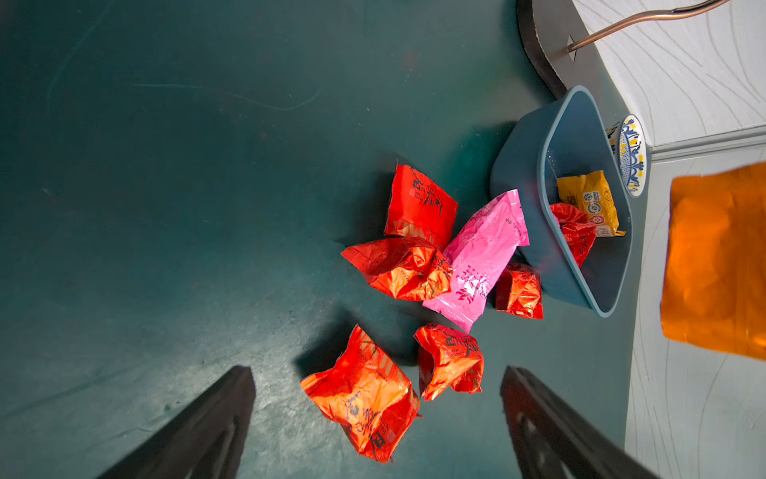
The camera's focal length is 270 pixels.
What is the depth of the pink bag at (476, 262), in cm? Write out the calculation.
Actual size ~ 11.8 cm
Endpoints: (442, 313), (519, 199)
Size in the image = sqrt((519 - 442)**2 + (313 - 199)**2) = 138 px
Depth = focal length * actual size / size in the image = 270 * 11.8 / 138 = 23.1 cm
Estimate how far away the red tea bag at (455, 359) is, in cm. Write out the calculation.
Actual size ~ 5.2 cm
Endpoints: (418, 363), (482, 357)
Size in the image = sqrt((482 - 418)**2 + (363 - 357)**2) = 64 px
Depth = focal length * actual size / size in the image = 270 * 5.2 / 64 = 21.9 cm
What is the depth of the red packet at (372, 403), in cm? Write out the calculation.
Actual size ~ 6.7 cm
Endpoints: (334, 365), (403, 434)
Size in the image = sqrt((403 - 334)**2 + (434 - 365)**2) = 98 px
Depth = focal length * actual size / size in the image = 270 * 6.7 / 98 = 18.5 cm
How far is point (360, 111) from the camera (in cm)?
21.4
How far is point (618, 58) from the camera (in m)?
0.509
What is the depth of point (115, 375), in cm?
13.8
